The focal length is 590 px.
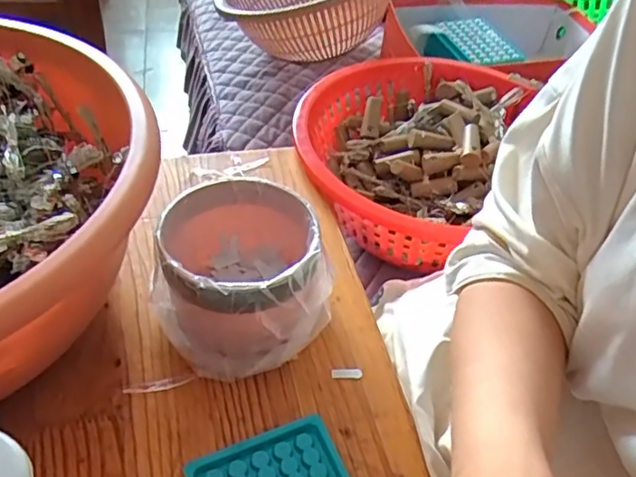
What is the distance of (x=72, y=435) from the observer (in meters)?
0.396

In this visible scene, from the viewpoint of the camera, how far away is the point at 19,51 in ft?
1.588

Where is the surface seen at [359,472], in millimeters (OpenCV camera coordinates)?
(28, 155, 390)

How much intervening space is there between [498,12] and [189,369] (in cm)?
81.3

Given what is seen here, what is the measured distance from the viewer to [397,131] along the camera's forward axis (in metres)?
0.700

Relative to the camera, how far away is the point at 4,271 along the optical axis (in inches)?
15.58

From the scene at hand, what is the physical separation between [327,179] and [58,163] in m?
0.256

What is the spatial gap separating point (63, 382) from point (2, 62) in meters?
0.244

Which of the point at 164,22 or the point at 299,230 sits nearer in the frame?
the point at 299,230

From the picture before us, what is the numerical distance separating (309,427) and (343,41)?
640 mm

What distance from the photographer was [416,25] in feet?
2.854

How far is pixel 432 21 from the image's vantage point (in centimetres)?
88.8

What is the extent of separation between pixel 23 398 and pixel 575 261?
14.21 inches

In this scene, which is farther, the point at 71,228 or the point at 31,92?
the point at 31,92

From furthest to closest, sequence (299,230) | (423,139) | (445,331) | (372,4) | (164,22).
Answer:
(164,22)
(372,4)
(423,139)
(299,230)
(445,331)

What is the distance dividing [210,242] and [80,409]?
160 millimetres

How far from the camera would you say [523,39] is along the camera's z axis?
3.287 feet

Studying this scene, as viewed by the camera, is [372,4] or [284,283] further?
[372,4]

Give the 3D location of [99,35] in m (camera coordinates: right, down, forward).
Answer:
(-0.841, -0.782, 2.336)

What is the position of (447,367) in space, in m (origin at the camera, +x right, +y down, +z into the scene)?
(0.093, 0.092, 0.420)

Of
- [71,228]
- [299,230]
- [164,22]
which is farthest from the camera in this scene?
[164,22]

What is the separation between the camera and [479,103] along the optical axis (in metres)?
0.702

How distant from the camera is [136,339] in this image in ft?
1.484
